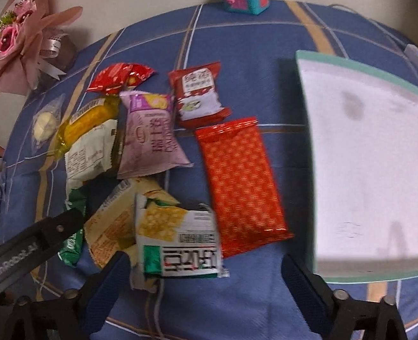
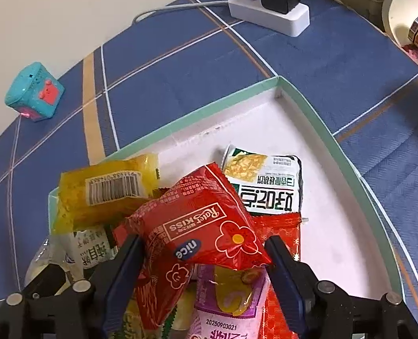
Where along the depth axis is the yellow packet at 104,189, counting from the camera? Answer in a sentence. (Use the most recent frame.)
The estimated depth of the yellow packet at 104,189 from the camera is 17.7 cm.
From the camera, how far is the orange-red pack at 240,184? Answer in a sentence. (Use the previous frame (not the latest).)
The camera is separated from the orange-red pack at 240,184 by 15.5 cm.
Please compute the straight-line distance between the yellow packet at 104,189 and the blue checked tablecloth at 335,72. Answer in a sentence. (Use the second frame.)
The Euclidean distance from the yellow packet at 104,189 to the blue checked tablecloth at 335,72 measures 25.9 cm.
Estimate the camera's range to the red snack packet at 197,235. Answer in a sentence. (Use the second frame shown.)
The distance between the camera and the red snack packet at 197,235 comes out to 9.9 cm.
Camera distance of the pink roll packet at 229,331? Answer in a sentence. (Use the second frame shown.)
Relative to the camera, the pink roll packet at 229,331 sits at a depth of 10.7 cm.
